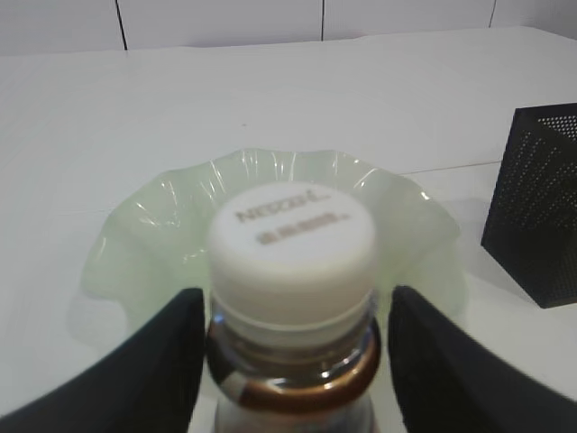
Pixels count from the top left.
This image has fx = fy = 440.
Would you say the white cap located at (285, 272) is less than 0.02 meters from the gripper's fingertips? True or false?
false

